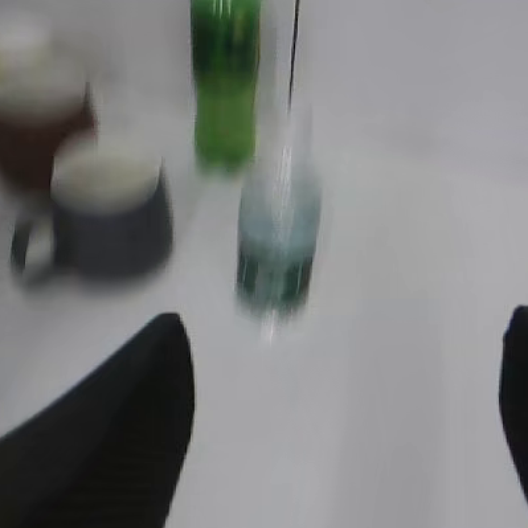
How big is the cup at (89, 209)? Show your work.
Real size ≈ 9.5 cm
Endpoints: (87, 147), (93, 278)
Size in pixels = √((93 - 87)² + (278 - 147)²) = 131 px
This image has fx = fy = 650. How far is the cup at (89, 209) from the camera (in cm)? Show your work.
Depth = focal length × real size / size in pixels = 650 × 9.5 / 131 = 47.1 cm
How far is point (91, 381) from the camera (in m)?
0.092
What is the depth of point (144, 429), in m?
0.094
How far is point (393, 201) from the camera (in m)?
0.607
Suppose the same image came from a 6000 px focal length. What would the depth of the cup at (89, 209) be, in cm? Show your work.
Depth = focal length × real size / size in pixels = 6000 × 9.5 / 131 = 435.1 cm
